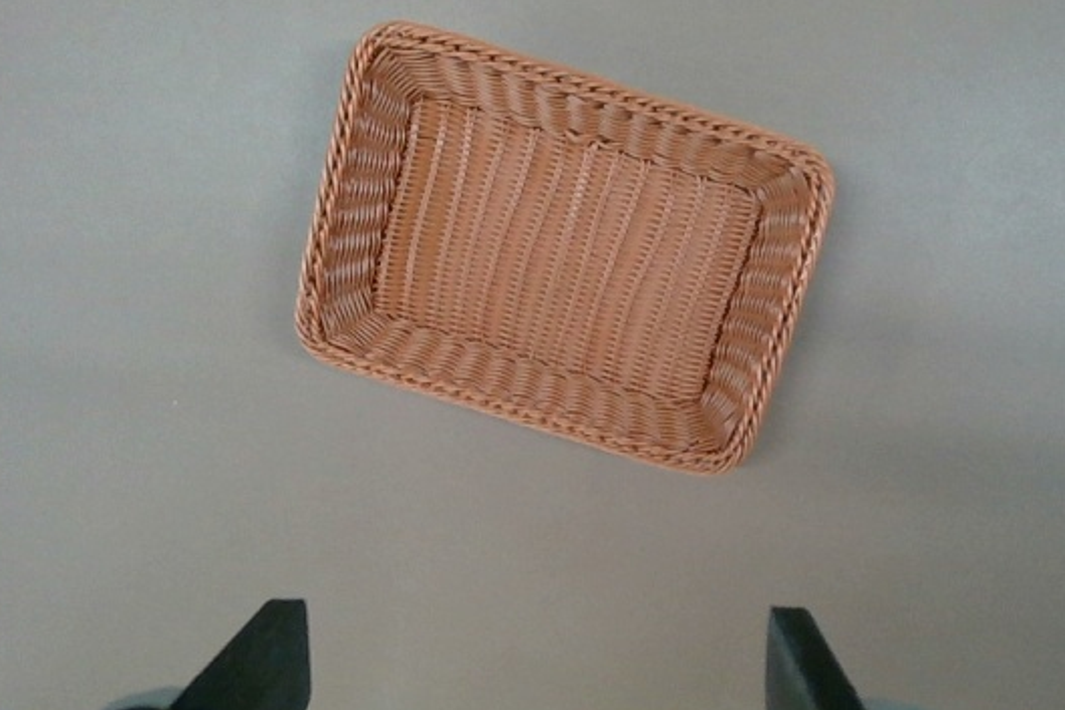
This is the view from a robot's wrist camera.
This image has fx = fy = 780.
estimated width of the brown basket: 344 millimeters
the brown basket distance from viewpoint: 608 millimeters
